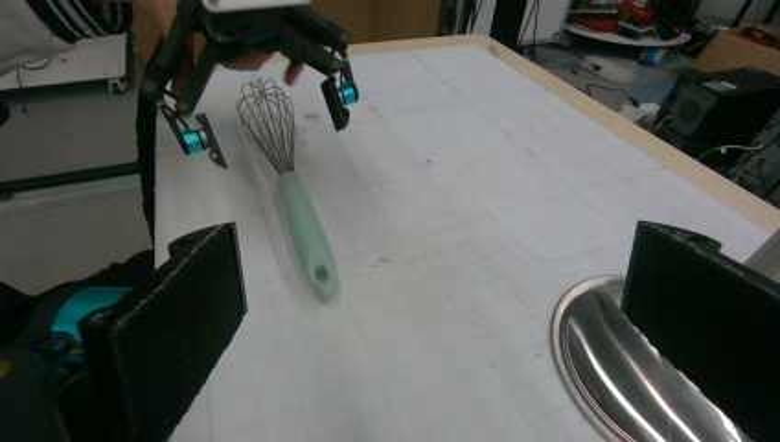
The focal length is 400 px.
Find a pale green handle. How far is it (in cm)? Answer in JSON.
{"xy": [309, 240], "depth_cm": 29.6}
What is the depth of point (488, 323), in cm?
27.4
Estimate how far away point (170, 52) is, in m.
0.26
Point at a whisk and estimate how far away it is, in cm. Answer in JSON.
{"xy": [263, 105], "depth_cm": 49.0}
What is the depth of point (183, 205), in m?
0.35
